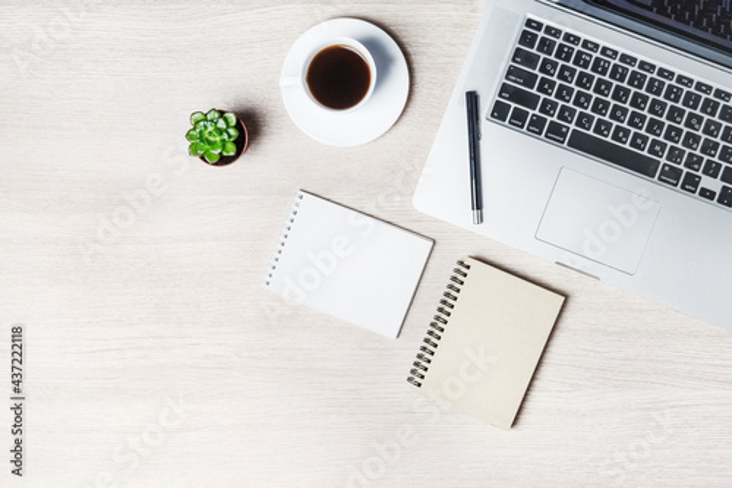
Operator: how far between the white coffee cup near column 334, row 76 and the beige spiral notebook near column 485, row 342
Give it in centimeters. Answer in JSON.
Robot: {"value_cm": 30.6}
Operator: how far between the black pen near column 475, row 156 and the keyboard key near column 612, row 153
Give it in centimeters. Answer in JSON.
Robot: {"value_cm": 13.4}
Operator: how far between the white spiral notepad near column 347, row 264 and the white saucer near column 371, row 109
Give it in centimeters. Answer in JSON.
Robot: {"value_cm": 16.0}
Operator: how far between the spot at pixel column 621, row 340 and the spot at pixel column 611, row 307
Give it in centimeters. Answer in JSON.
Robot: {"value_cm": 3.6}
Operator: how far between the spot at pixel column 542, row 112 and the spot at pixel column 448, row 82
Give it in centimeters. Answer in JSON.
Robot: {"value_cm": 9.9}
Operator: How far from the camera would you say the keyboard key near column 612, row 153 is? Give it in centimeters. Answer in JSON.
Robot: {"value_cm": 75.0}
